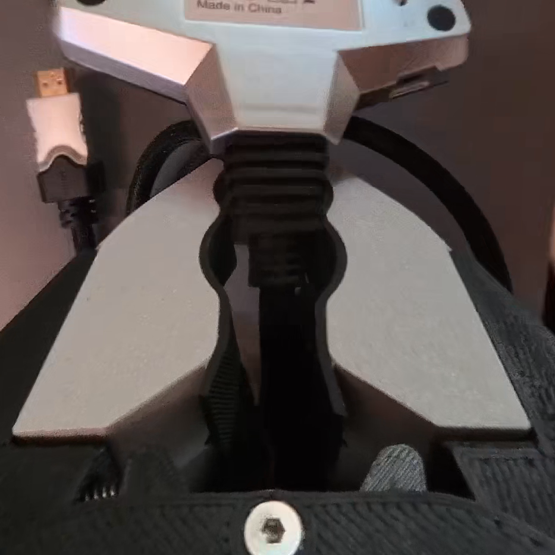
Less than 5 cm between the lens and the surface at x=358, y=100?
[A] Yes
[B] No
Answer:
[B] No
Less than 6.3 cm between the lens and the surface at x=173, y=237?
[A] Yes
[B] No
Answer:
[B] No
Less than 10 cm between the lens and the surface at x=90, y=351?
[A] Yes
[B] No
Answer:
[A] Yes
Less than 11 cm between the lens and the surface at x=250, y=389?
[A] No
[B] Yes
Answer:
[A] No
Less than 3 cm between the lens and the surface at x=288, y=539?
[A] No
[B] Yes
Answer:
[A] No
Less than 7 cm between the lens and the surface at x=401, y=40?
[A] No
[B] Yes
Answer:
[A] No
Where along the depth axis is the surface at x=346, y=389, counting from the camera?
[A] 7.3 cm
[B] 4.7 cm
Answer:
[A] 7.3 cm
